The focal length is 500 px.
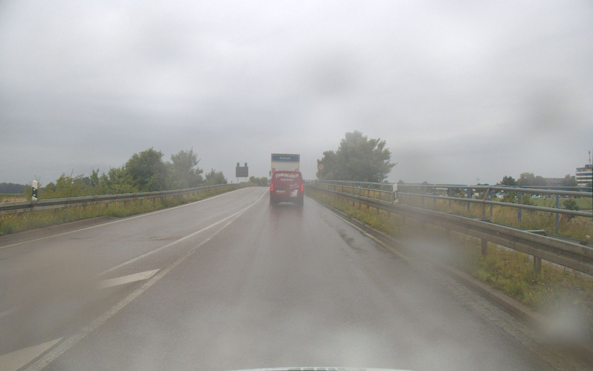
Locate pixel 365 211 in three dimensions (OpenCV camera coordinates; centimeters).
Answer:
(271, 118, 2105)

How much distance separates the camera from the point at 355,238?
529 inches

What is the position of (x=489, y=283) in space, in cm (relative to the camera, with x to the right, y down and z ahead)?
(267, 136, 709)

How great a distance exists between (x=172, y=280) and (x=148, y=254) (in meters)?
3.10

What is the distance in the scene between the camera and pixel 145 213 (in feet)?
72.8

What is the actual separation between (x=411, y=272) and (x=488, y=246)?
1.87 meters

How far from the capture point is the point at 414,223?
1488 cm

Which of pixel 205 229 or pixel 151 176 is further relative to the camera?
pixel 151 176

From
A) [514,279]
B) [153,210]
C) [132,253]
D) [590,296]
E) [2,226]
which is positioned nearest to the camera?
[590,296]

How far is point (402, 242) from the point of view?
1177 cm

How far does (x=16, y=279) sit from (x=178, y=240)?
15.7 feet

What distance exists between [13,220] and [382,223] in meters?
10.5

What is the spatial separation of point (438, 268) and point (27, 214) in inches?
455

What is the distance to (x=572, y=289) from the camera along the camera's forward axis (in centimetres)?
632

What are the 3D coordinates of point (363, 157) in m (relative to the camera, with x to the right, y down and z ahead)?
(6.61, -2.53, 52.96)

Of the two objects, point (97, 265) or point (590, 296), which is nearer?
point (590, 296)

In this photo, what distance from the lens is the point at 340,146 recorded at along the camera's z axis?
213 feet

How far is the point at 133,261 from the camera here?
9395 mm

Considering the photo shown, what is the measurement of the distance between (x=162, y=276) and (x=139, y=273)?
0.46 metres

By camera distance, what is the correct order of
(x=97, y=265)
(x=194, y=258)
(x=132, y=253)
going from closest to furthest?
(x=97, y=265)
(x=194, y=258)
(x=132, y=253)

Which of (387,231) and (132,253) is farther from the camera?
(387,231)

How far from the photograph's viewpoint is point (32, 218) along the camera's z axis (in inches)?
573

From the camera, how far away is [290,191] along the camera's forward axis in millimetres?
26078
